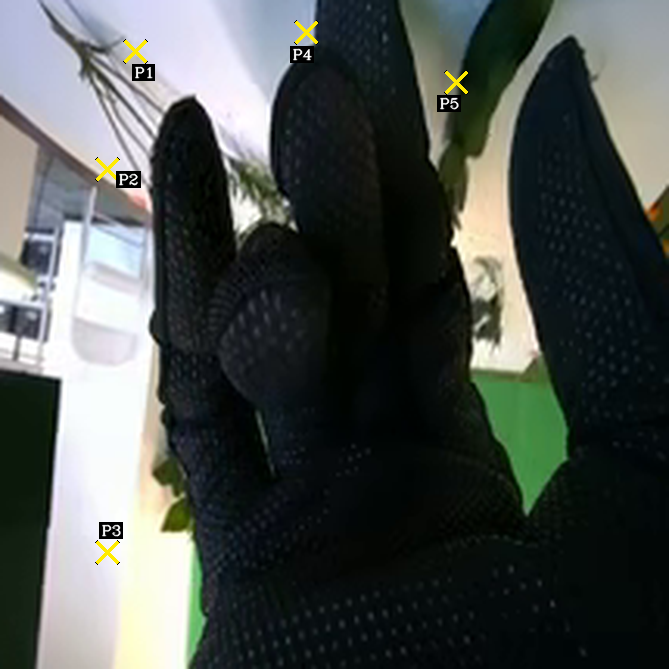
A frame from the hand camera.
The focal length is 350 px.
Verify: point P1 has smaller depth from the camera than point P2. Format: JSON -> {"value": true}
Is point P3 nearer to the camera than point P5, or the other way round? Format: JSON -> {"value": "point P5"}
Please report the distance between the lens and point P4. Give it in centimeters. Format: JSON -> {"value_cm": 11.8}
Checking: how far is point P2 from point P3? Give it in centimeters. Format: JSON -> {"value_cm": 301.1}
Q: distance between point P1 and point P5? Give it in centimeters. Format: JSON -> {"value_cm": 12.1}
